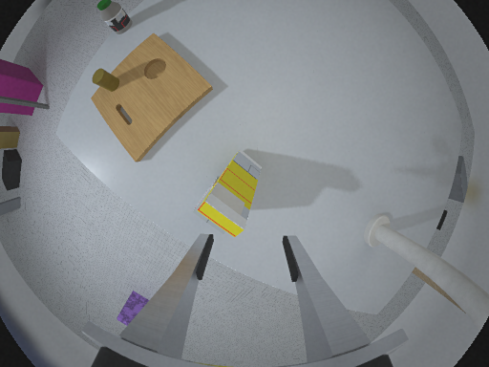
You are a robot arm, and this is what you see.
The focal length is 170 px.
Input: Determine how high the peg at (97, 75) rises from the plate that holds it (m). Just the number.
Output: 0.05
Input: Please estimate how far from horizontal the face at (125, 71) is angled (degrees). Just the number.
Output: 0
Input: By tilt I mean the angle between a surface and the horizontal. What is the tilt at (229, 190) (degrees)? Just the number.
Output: 64
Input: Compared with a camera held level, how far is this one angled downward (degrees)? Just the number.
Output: 79
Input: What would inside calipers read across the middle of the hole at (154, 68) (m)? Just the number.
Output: 0.05
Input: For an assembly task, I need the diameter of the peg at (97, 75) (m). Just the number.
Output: 0.03
